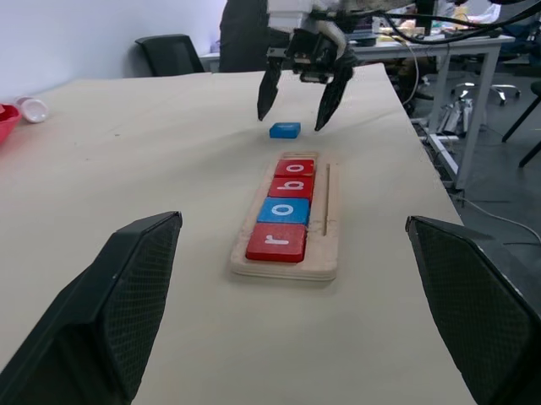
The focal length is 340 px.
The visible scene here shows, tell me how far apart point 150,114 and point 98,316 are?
0.494 metres

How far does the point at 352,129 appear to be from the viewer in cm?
37.1

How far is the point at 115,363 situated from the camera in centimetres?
6.1

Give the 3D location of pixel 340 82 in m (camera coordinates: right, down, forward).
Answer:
(0.072, -0.127, 0.342)

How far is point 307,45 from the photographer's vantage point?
0.319 m

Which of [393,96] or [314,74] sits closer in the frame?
[314,74]

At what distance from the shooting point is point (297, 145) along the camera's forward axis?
341 millimetres

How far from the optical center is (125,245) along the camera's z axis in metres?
0.070

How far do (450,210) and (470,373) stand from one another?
0.566 ft

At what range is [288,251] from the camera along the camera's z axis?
179 millimetres

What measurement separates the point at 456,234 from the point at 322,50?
0.291 meters

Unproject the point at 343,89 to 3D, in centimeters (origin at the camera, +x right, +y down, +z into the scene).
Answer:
(7.7, -12.2, 34.9)

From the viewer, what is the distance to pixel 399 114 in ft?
1.341

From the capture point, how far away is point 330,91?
0.348 metres

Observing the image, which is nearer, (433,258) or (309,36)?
(433,258)

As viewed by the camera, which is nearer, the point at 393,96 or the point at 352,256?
the point at 352,256

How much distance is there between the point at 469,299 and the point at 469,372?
0.016 m

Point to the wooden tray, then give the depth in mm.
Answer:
[287,254], 177 mm
